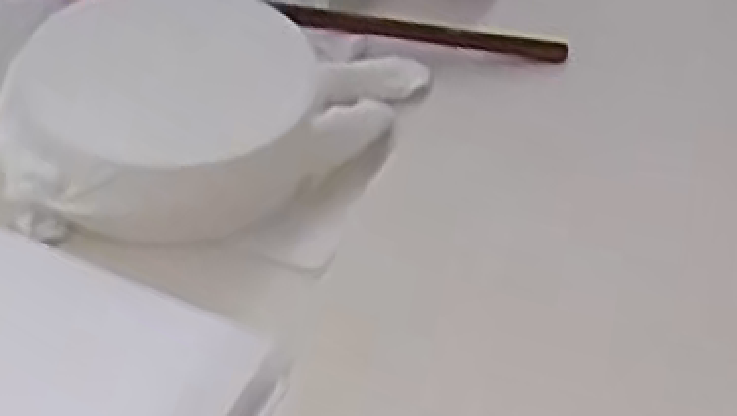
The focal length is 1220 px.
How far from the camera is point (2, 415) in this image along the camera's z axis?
1.265 ft

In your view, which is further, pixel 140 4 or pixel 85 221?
pixel 140 4

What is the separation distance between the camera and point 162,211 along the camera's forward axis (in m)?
0.373

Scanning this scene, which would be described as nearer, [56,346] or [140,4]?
[56,346]

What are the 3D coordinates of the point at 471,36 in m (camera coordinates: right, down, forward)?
(0.040, -0.066, 0.465)

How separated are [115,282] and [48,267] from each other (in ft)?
0.073

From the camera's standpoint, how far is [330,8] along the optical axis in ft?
1.489

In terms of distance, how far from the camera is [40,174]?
371mm

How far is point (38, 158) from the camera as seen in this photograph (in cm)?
37.0

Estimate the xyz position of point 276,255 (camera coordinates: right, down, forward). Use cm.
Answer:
(-2.9, 1.5, 37.8)

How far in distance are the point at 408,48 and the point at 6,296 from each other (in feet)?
0.575

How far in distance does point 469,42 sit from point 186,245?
0.152 m

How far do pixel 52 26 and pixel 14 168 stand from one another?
6.4 cm

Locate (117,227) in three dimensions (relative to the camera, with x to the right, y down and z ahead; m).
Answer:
(-0.077, 0.006, 0.375)

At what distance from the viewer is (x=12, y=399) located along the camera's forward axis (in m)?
0.384

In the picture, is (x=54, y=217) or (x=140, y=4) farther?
(x=140, y=4)

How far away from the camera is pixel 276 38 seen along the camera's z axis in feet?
1.372

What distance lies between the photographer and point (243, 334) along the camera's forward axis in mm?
353

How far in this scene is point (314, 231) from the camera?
39.0cm

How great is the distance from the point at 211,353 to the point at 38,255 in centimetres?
6.0

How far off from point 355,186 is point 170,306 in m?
0.083
